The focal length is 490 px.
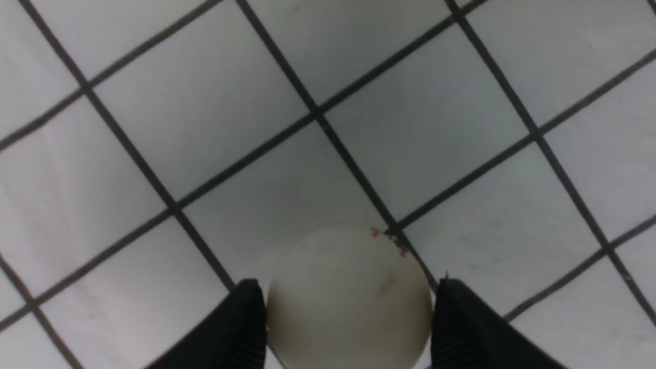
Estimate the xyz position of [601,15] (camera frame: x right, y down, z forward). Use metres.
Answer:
(0.080, -0.050, 0.145)

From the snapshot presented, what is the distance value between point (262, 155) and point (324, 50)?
0.04 meters

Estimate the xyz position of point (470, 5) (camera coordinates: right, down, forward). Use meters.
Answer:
(0.041, -0.052, 0.144)

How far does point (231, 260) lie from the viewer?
0.478 feet

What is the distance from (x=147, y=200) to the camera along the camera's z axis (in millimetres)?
145

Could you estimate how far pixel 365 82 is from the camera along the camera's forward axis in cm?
14.5

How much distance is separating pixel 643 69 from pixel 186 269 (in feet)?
0.48

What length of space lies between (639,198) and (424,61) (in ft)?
0.25

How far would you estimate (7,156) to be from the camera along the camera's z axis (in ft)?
0.47

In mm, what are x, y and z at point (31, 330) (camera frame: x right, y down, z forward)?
(-86, 43, 145)

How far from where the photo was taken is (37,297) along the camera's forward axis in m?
0.14

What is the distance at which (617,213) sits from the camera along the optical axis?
0.481 feet

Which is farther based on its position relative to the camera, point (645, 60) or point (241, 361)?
point (645, 60)

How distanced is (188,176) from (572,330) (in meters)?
0.12

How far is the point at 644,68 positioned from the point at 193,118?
13.3 cm

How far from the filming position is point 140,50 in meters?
0.14

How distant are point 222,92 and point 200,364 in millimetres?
86

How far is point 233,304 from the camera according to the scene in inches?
3.99

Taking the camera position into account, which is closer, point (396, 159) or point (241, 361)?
point (241, 361)

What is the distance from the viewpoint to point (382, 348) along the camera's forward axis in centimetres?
10.5

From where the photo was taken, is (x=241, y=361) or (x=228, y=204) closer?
(x=241, y=361)
